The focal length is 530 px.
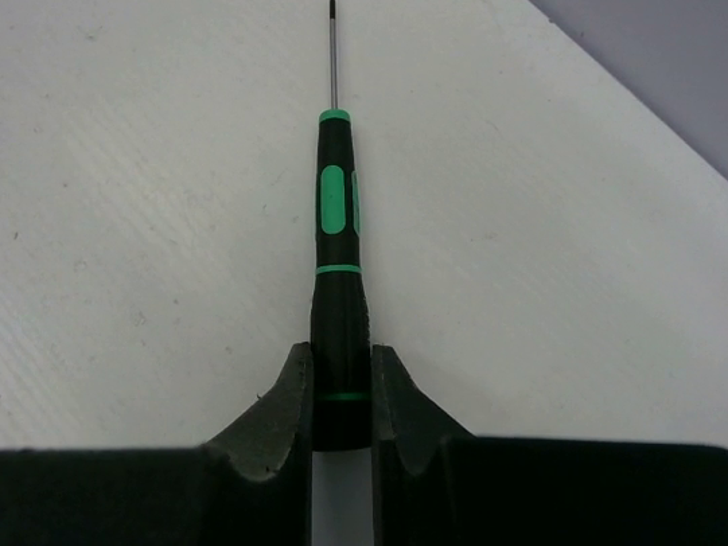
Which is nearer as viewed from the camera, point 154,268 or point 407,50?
point 154,268

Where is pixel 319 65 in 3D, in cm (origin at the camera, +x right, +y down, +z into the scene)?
(-1.5, -6.9, 17.4)

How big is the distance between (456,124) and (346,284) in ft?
0.229

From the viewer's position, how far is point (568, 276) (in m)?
0.166

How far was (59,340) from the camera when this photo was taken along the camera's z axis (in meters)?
0.150

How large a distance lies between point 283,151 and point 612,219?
0.108m

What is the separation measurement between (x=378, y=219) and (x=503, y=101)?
2.33 inches

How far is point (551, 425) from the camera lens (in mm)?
157

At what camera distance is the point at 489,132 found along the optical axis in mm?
174

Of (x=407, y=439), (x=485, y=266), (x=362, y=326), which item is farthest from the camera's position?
(x=485, y=266)

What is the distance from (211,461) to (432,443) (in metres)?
0.046

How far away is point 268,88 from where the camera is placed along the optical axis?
171 mm

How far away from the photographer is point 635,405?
0.160 metres

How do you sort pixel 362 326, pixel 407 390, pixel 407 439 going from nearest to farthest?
pixel 407 439
pixel 407 390
pixel 362 326

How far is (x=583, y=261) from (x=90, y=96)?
0.542 feet

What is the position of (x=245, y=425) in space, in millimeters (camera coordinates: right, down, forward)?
(-20, 26, 88)

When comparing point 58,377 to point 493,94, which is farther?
point 493,94

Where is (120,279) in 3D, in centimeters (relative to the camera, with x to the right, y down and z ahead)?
(-7.3, 0.2, 15.5)

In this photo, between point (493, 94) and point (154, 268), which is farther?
point (493, 94)

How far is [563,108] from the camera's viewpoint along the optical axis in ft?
0.584

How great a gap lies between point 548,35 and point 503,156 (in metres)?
0.049

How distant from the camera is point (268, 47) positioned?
17.4 cm

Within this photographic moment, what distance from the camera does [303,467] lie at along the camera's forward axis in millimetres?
83
